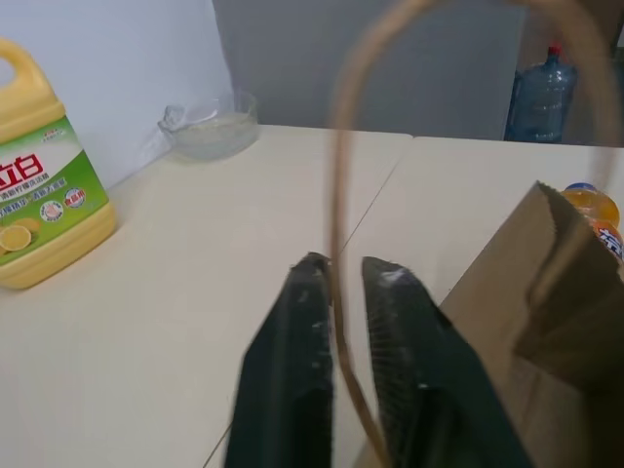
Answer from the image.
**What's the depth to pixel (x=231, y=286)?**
Looks like 37.2 centimeters.

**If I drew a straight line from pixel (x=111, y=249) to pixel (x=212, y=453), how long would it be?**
Best guess: 29.7 centimeters.

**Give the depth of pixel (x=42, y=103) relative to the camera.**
Somewhere near 37.6 centimeters.

